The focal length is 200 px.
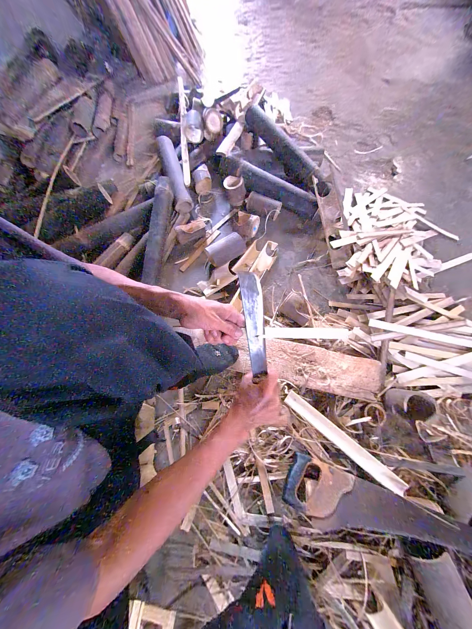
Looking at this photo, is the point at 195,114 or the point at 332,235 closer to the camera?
the point at 332,235

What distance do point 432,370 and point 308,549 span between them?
56.6 cm

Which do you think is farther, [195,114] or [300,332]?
[195,114]

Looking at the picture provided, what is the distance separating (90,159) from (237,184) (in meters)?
0.785

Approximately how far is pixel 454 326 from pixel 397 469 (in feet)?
1.474

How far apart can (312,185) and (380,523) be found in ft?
3.222

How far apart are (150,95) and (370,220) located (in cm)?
128.5

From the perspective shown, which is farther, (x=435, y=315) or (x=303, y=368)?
(x=435, y=315)

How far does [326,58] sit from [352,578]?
2.421m

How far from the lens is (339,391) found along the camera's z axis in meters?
0.556

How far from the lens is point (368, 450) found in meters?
0.510

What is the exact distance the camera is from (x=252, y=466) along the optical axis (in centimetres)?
53.2

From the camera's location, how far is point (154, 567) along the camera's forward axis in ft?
1.533

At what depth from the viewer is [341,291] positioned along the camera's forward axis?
703 mm

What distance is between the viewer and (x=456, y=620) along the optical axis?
1.320ft

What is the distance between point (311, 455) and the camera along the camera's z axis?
0.513 metres

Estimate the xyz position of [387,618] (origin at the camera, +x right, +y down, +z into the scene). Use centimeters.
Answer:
(31.3, 62.6, 41.4)

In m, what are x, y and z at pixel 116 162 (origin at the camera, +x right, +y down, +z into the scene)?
(-0.589, -0.748, 0.992)

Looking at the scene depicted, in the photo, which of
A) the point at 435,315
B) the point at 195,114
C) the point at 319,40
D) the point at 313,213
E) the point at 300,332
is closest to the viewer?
the point at 300,332

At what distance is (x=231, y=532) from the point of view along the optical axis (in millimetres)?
493

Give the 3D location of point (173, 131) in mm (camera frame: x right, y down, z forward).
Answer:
(-301, -881, 966)

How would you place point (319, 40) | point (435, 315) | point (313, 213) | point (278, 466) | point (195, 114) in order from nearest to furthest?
1. point (278, 466)
2. point (435, 315)
3. point (313, 213)
4. point (195, 114)
5. point (319, 40)

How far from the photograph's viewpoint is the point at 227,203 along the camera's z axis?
853mm
